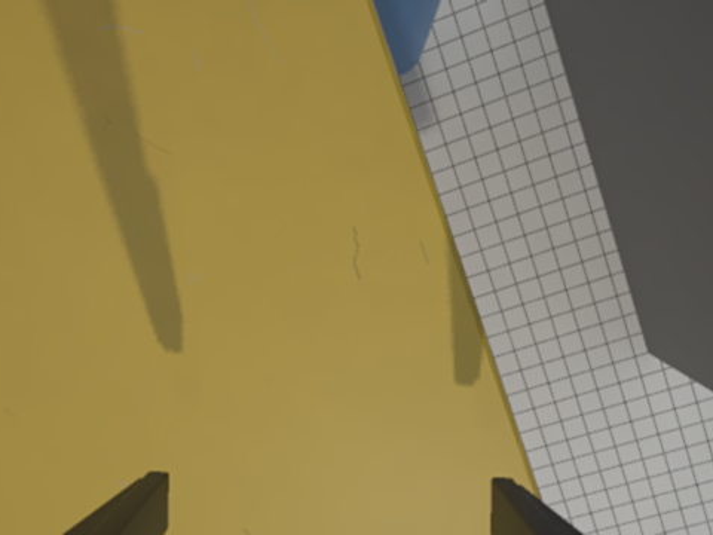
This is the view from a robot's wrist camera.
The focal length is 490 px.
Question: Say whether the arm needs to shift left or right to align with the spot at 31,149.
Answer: left

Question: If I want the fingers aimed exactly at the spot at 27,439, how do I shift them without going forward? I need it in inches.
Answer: left 4 / up 0

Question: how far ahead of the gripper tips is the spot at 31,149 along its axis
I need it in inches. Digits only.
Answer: 1

